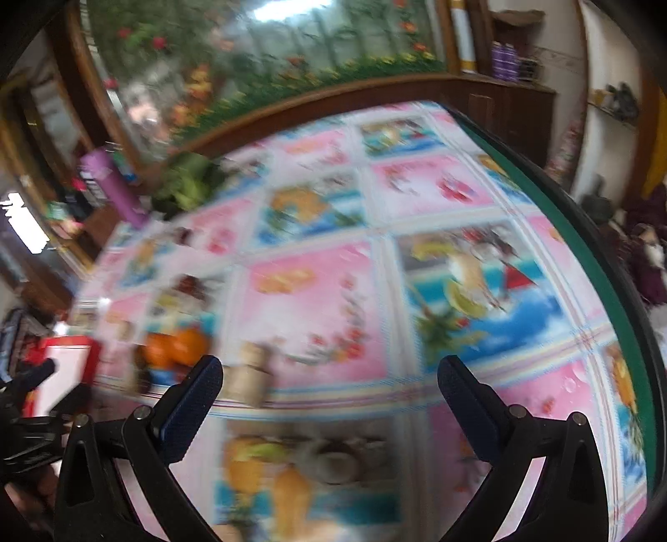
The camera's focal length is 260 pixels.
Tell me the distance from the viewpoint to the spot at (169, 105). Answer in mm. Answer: 900 mm.
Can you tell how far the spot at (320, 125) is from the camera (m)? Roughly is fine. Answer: 0.44 m.
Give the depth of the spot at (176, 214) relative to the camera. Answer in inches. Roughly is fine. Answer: 16 in.
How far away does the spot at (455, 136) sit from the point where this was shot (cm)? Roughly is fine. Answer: 33 cm.
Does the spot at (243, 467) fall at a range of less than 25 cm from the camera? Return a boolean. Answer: True
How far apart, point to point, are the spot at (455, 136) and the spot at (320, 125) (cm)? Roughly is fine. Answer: 26 cm.
